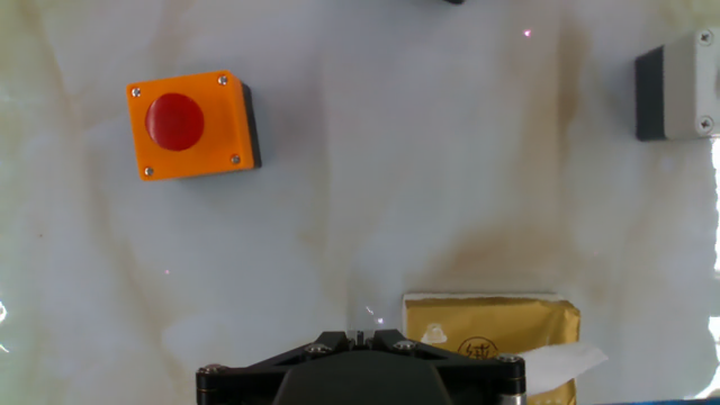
Which lies at the greater depth: the grey box at pixel (678, 95) or the surface at (447, 70)?
Answer:
the surface at (447, 70)
Guess how far the surface at (669, 293) is from the lens.
Answer:
~44.6 cm
Where along the depth axis is the surface at (191, 241), counting from the camera?
Answer:
~44.9 cm
What's the depth of the surface at (565, 304) in this frame?
Answer:
~40.3 cm
what is distance between the surface at (565, 304) and the grey box at pixel (678, 95)
Answer:
~17.7 cm
Range to the surface at (637, 215)?
Answer:
~44.2 cm
Give the depth of the surface at (484, 303) relative to the camera.
Answer:
~40.9 cm
